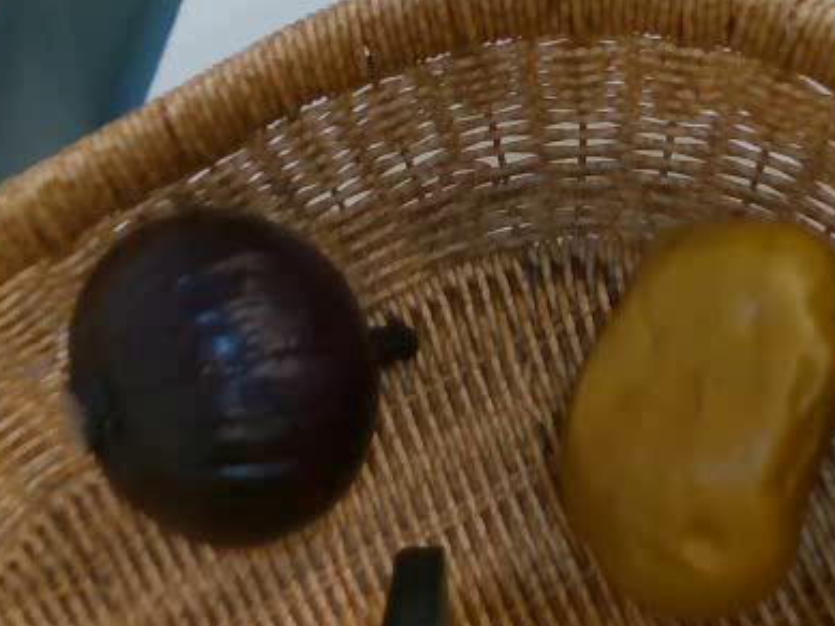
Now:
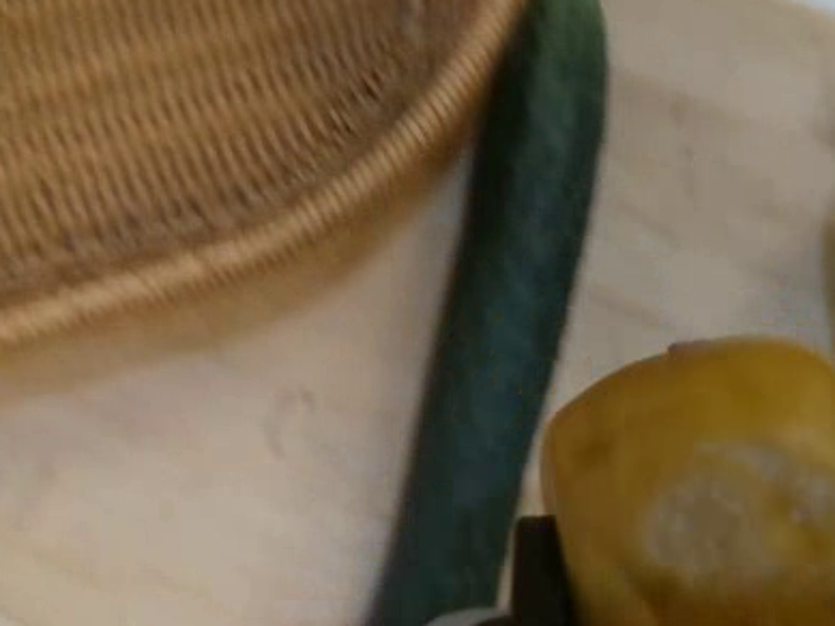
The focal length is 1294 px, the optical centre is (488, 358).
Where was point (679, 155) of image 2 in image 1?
out of view
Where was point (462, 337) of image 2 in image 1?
out of view
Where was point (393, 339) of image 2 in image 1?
out of view
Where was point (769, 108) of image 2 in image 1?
out of view
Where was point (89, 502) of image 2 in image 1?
out of view
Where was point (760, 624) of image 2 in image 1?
out of view
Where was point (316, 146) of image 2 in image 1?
out of view
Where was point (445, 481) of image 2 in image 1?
out of view
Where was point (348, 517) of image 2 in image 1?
out of view
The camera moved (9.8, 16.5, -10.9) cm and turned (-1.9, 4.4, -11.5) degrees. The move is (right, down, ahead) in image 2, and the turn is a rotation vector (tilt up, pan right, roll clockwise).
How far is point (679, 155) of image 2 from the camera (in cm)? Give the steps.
Match in image 1: out of view, so can't triangulate
Depth ≈ 41.8 cm
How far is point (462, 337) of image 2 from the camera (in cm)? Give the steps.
Match in image 1: out of view, so can't triangulate
Depth ≈ 37.6 cm
